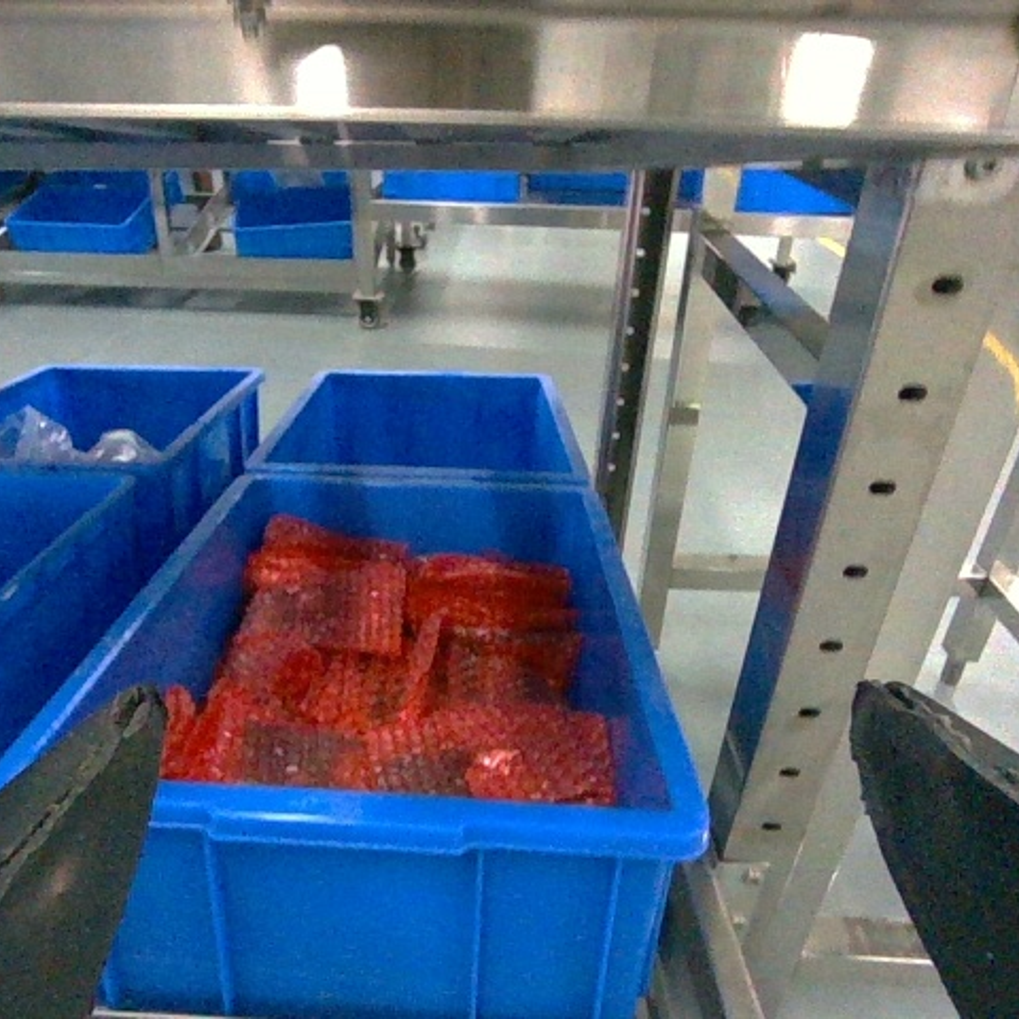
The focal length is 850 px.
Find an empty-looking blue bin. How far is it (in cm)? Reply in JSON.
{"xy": [357, 423], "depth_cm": 129.0}
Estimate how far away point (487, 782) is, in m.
0.514
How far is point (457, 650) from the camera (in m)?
0.719
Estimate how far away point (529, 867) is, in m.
0.399
